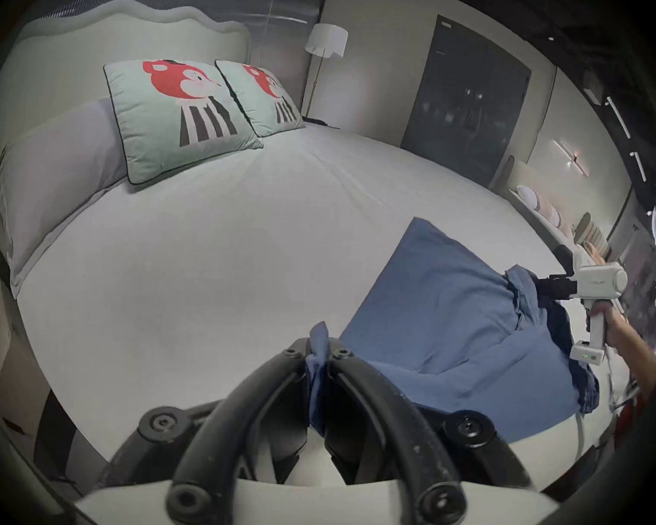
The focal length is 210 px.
Which is at a greater distance from the camera, the surface at (438, 257) or the surface at (339, 300)?
Answer: surface at (438, 257)
Nearer to camera: the surface at (283, 127), or the surface at (452, 176)?
Answer: surface at (283, 127)
distance the surface at (452, 176) and the surface at (328, 199)
In inches, please. Number only.
Answer: 36.9
How far does the camera sit from the surface at (328, 199), in inches? Number only.
Answer: 15.3
What's the camera's distance to the surface at (424, 154), in inches? Number only.
Answer: 93.3
Compute the depth of the surface at (460, 126) in camera coordinates. In inches, please. Number only.
Answer: 78.1
